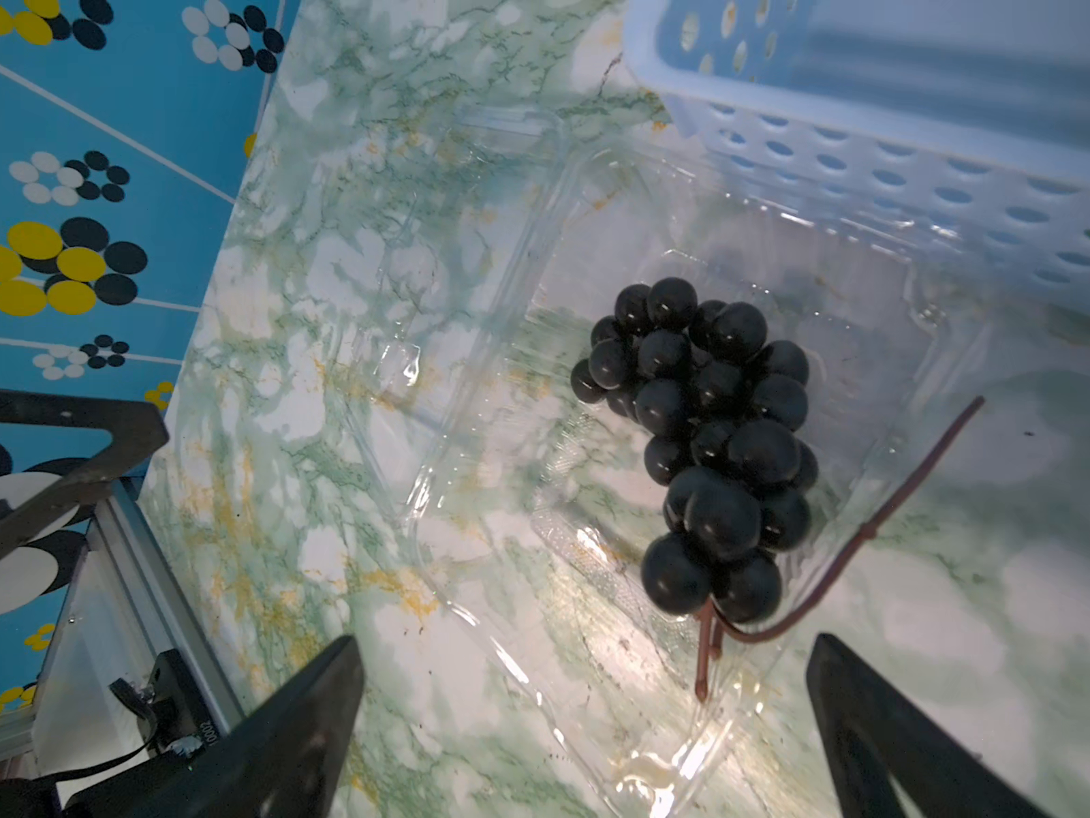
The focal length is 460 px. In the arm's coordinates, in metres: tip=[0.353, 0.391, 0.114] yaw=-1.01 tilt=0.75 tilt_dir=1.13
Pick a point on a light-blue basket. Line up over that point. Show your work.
Light-blue basket: pixel (926, 83)
Where the gripper would land: (646, 604)
Gap right in the picture ~ 0.091 m
Gap up in the picture ~ 0.164 m
Picture right, in the arm's axes = (cos(yaw), sin(yaw)) = (cos(-1.01), sin(-1.01)) = (0.532, -0.847)
Picture up, in the arm's axes = (-sin(yaw), cos(yaw)) = (0.847, 0.532)
Move = gap right * picture right + gap up * picture up = 0.091 * (0.532, -0.847) + 0.164 * (0.847, 0.532) = (0.187, 0.010) m
Goal = tip + move = (0.353, 0.391) + (0.187, 0.010) = (0.540, 0.401) m
Length of the move = sqrt(0.187**2 + 0.010**2) = 0.187 m
Lined up before the move (within 0.02 m)? 0.187 >= 0.02, so no
